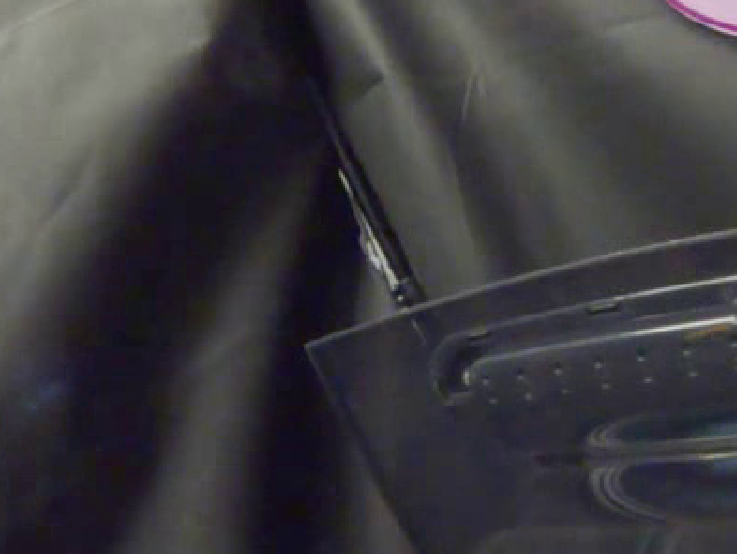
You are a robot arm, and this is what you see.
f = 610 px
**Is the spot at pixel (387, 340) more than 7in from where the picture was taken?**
yes

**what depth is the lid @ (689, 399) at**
By my estimate, the lid @ (689, 399) is 8.3in from the camera.

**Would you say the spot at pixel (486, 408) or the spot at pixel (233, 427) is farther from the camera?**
When the spot at pixel (486, 408) and the spot at pixel (233, 427) are compared by camera distance, the farther is the spot at pixel (233, 427).

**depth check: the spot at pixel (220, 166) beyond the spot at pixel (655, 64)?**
yes

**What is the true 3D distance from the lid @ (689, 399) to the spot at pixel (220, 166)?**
In the real scene, the lid @ (689, 399) and the spot at pixel (220, 166) are separated by 13.8in, point to point.

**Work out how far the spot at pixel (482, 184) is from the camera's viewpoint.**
From the lens, the spot at pixel (482, 184) is about 17.7in away.

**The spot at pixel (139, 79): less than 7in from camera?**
no

